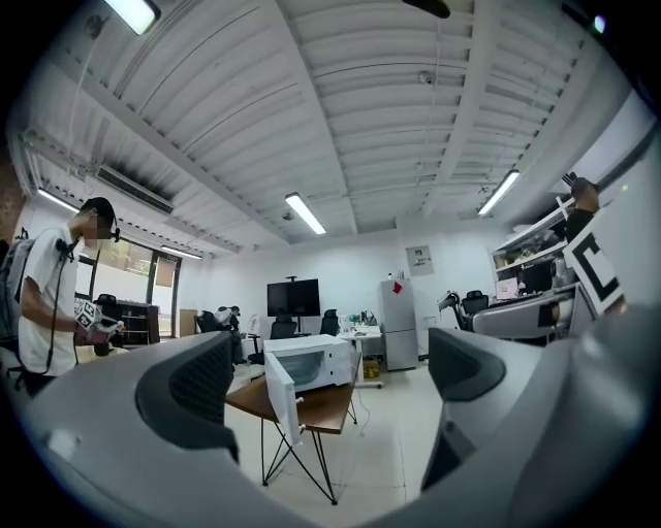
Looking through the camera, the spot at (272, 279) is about 3.6 metres away.
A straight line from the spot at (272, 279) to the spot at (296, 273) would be 0.7 metres long.
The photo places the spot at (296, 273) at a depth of 3.5 metres.
